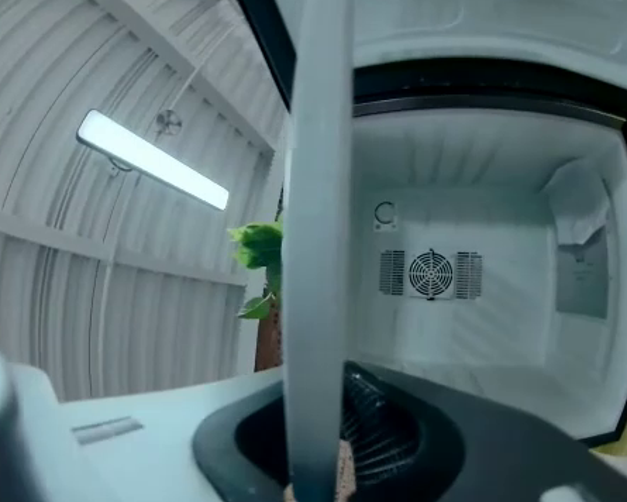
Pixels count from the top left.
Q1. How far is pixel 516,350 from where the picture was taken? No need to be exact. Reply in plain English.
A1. It's roughly 17 cm from the lens.

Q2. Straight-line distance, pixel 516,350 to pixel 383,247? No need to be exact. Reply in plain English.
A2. Estimated: 20 cm.

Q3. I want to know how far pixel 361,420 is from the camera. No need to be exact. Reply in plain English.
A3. 8 cm.

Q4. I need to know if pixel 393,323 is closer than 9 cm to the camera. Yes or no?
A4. no

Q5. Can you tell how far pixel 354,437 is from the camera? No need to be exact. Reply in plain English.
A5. Its depth is about 8 cm.

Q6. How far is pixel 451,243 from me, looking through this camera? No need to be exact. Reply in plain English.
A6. Approximately 21 cm.

